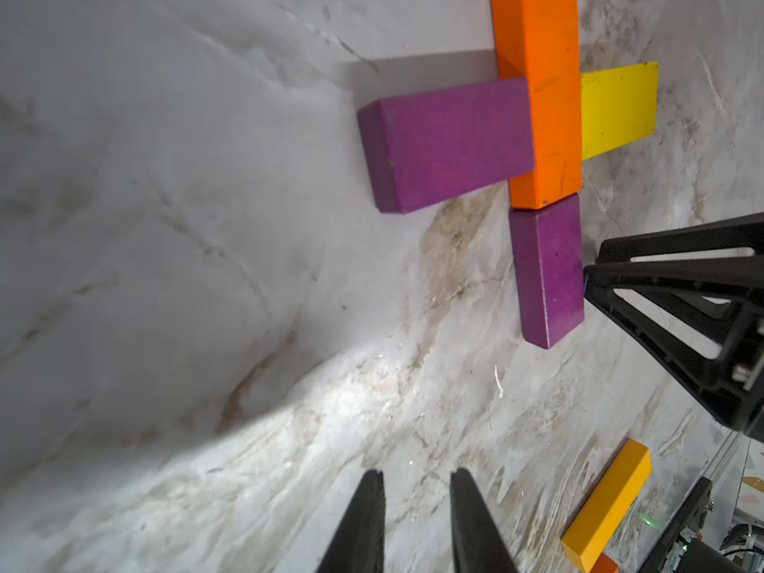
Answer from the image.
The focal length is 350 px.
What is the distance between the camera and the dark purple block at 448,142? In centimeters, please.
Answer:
10.3 centimeters
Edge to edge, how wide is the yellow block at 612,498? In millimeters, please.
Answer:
28 millimeters
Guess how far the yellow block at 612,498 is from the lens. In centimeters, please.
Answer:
24.2 centimeters
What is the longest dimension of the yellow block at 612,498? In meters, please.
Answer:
0.092 meters
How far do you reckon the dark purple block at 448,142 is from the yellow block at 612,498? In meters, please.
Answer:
0.256 meters
